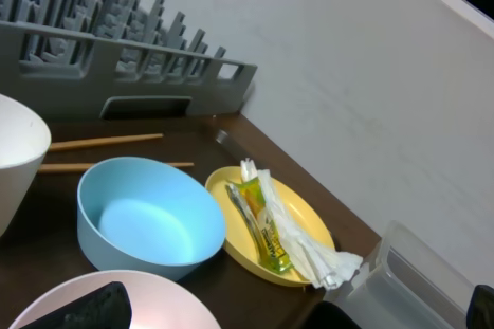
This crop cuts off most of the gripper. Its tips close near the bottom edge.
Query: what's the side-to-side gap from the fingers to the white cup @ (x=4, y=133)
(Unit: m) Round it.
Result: Left by 0.19m.
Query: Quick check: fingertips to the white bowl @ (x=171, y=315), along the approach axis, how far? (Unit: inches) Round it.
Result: 4in.
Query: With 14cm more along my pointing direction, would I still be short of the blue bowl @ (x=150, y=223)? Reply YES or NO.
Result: YES.
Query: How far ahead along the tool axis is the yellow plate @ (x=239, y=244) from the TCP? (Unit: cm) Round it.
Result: 24cm.
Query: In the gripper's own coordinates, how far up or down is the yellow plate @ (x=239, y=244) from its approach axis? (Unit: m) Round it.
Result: Down by 0.14m.
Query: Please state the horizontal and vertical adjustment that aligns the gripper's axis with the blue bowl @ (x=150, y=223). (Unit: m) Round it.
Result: Left by 0.14m; down by 0.09m.
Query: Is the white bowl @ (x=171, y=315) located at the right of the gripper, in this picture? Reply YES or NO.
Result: NO.
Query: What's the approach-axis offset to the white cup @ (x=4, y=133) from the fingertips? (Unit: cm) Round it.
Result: 14cm.
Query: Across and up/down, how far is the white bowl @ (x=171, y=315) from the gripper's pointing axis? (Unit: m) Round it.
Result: Left by 0.09m; down by 0.11m.
